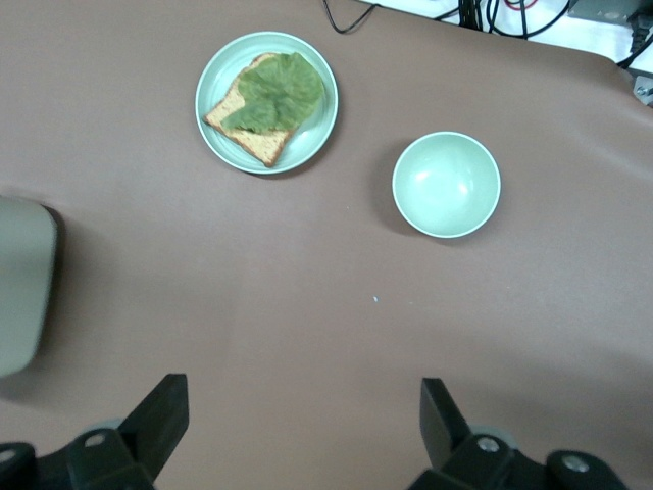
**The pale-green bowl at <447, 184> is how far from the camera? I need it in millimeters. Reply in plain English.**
The pale-green bowl at <447, 184> is at a depth of 542 millimeters.

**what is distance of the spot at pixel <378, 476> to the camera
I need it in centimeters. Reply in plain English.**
The spot at pixel <378, 476> lies at roughly 54.7 centimeters from the camera.

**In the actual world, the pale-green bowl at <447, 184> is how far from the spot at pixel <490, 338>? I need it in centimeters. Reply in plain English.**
A string stretched from the pale-green bowl at <447, 184> to the spot at pixel <490, 338> would measure 22.1 centimeters.

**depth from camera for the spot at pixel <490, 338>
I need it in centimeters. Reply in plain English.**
Along the camera's viewing axis, the spot at pixel <490, 338> is 54.4 centimeters out.

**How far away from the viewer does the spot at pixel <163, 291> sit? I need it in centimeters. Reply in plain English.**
The camera sees the spot at pixel <163, 291> at a depth of 57.1 centimeters.

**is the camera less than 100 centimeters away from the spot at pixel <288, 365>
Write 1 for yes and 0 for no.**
1

